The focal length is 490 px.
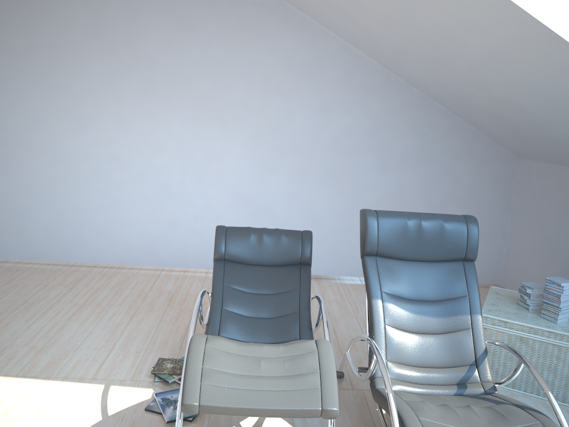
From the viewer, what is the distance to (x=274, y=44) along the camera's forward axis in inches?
201

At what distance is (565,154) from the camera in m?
4.25

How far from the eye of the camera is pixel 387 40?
4.19m

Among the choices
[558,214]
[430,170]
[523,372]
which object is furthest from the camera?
[430,170]

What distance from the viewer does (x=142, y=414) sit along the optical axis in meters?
2.94

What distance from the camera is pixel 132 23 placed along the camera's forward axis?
16.4 ft

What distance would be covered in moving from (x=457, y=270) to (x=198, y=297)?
5.29 ft

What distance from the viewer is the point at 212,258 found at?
5.53 metres

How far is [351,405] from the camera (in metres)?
3.18

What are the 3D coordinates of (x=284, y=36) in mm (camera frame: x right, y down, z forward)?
(3, -1826, 5084)

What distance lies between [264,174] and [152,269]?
1649 millimetres

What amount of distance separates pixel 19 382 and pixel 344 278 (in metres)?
3.45

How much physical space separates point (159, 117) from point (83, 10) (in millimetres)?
1273

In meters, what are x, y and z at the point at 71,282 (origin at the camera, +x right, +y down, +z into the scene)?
(-2.16, 0.69, 4.99)

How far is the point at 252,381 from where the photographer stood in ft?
6.87

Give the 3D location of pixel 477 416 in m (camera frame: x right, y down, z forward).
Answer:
(0.89, 0.94, 2.28)

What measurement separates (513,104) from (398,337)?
7.01 feet

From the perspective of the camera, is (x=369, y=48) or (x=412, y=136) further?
(x=412, y=136)

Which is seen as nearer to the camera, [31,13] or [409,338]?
[409,338]

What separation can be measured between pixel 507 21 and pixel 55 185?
4.59m

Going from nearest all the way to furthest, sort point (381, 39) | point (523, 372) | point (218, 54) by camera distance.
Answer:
point (523, 372), point (381, 39), point (218, 54)

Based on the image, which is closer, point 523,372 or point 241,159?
point 523,372

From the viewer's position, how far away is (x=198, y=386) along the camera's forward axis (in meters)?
2.01
